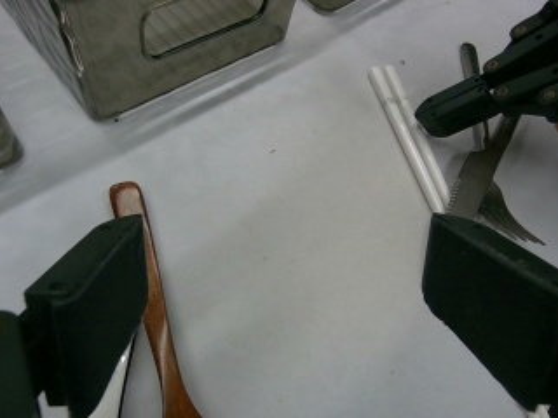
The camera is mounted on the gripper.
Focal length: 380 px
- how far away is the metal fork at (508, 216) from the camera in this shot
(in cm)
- about 23.5 cm
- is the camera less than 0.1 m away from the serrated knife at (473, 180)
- no
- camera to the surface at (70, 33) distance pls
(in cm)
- about 15.7 cm
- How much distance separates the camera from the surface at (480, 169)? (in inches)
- about 9.6 in
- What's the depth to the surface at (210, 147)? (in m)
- about 0.219 m
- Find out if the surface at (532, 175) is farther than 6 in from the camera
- yes
